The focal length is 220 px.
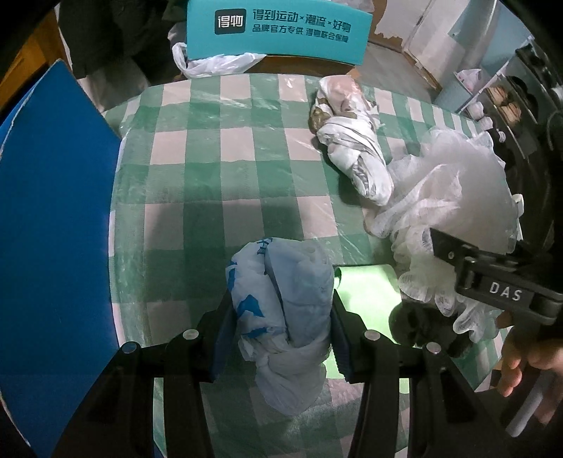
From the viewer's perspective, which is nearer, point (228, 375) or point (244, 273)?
point (244, 273)

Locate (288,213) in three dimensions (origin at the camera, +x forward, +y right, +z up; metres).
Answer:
(0.167, 0.006, 0.019)

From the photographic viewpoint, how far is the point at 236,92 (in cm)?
17.2

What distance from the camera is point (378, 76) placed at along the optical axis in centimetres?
82.3

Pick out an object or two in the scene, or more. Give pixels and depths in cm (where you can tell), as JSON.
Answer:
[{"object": "white mesh bath pouf", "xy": [454, 190]}, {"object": "teal printed box", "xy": [277, 31]}, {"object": "green-checked table", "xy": [210, 148], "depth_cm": 16.2}, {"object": "blue board", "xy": [52, 229]}]

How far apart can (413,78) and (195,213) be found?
62.19 inches

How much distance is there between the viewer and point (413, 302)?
0.155 metres

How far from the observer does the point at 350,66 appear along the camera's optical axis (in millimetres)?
337

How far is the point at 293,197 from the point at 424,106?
0.861 ft

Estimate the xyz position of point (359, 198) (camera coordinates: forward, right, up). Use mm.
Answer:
(185, 72, 36)

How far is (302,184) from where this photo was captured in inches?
6.92

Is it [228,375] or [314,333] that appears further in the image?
[228,375]

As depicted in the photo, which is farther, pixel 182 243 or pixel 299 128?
pixel 299 128

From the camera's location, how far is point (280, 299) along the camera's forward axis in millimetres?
93

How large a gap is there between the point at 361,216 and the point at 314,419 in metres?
0.177

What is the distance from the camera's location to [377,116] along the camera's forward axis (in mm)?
173

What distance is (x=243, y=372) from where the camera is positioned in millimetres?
128

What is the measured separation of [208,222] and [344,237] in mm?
108
